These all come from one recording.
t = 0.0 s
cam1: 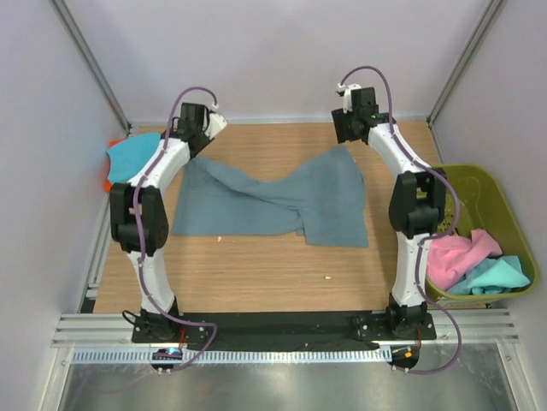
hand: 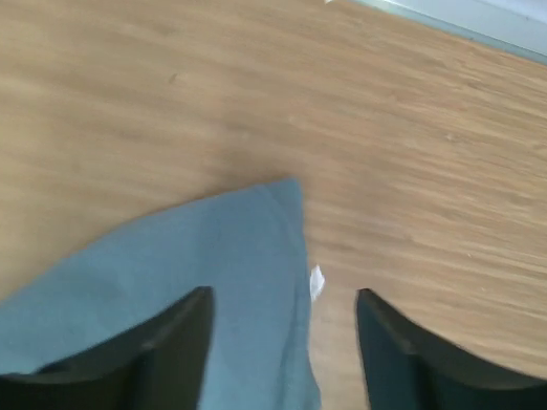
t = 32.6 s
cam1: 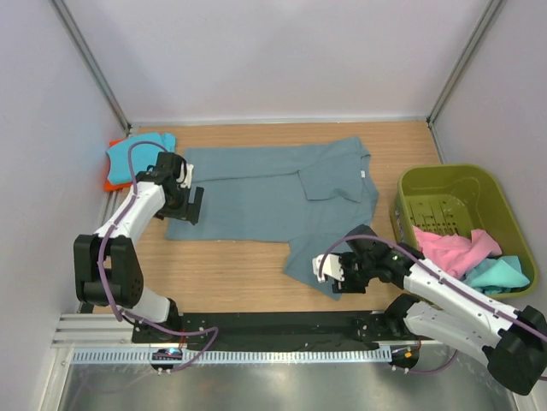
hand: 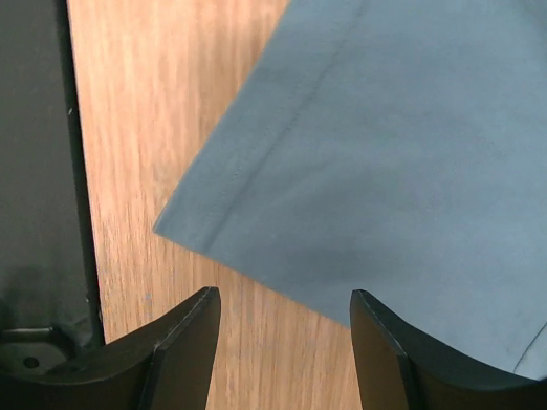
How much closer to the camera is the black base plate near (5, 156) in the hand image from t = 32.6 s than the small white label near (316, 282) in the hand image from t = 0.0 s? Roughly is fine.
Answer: 0.13m
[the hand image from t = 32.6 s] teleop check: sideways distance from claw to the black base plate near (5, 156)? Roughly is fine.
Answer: 0.10m to the left
